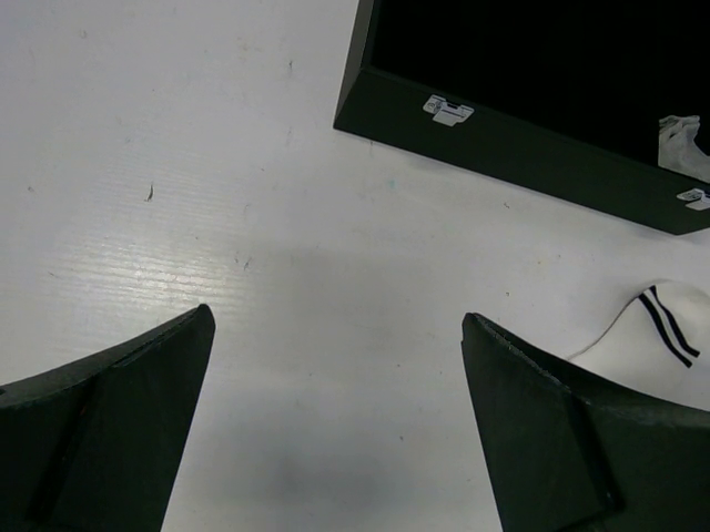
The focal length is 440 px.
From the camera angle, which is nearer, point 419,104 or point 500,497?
point 500,497

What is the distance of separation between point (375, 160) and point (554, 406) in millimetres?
285

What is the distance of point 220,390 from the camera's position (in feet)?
0.928

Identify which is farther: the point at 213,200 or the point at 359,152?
the point at 359,152

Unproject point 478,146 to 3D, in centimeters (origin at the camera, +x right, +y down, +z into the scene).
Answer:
(9.3, -9.1, 32.3)

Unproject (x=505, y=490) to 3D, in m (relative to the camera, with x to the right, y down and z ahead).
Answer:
(0.037, 0.055, 0.106)

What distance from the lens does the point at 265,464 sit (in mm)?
282

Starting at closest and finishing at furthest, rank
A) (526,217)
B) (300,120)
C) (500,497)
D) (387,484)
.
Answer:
1. (500,497)
2. (387,484)
3. (300,120)
4. (526,217)

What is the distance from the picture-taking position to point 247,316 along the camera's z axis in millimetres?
296

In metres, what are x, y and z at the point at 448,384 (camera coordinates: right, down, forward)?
(0.072, 0.087, 0.327)

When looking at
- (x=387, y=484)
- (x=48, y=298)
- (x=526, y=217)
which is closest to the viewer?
(x=48, y=298)

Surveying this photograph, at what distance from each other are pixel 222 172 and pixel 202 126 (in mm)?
36

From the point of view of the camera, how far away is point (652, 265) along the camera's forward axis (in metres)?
0.402

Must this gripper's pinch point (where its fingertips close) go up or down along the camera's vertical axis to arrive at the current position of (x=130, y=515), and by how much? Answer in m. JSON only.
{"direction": "down", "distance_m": 0.038}

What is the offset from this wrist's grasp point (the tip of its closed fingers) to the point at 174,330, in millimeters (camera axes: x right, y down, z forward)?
(-43, -1, -30)

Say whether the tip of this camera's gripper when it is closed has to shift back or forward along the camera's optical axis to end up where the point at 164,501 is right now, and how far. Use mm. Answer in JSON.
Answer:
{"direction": "back", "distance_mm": 35}

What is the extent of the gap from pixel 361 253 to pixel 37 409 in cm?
26.6

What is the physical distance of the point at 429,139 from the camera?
324 millimetres

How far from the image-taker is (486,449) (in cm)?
12.1

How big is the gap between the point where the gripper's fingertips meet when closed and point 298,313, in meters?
0.160

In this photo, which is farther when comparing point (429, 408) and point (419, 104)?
point (429, 408)

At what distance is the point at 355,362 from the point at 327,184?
0.134 meters

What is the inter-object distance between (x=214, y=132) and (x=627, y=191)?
326mm

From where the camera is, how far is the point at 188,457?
271mm

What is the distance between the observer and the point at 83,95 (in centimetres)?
29.1

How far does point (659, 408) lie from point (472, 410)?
10.74 inches

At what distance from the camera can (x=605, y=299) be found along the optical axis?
1.248ft
